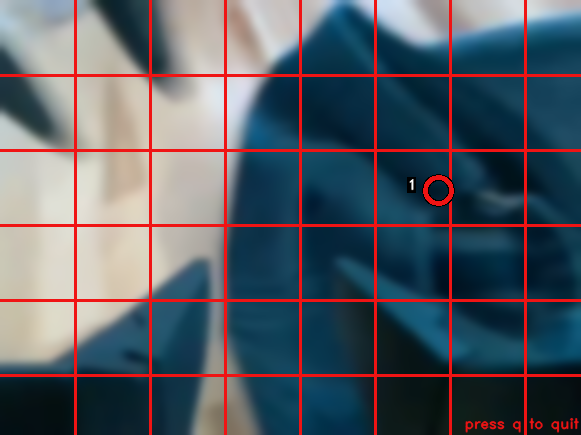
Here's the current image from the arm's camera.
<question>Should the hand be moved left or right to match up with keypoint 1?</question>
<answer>right</answer>
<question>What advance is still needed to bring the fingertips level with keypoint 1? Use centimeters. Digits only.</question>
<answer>5.6</answer>
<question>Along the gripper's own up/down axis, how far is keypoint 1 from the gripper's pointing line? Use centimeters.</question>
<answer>up: 0.4</answer>
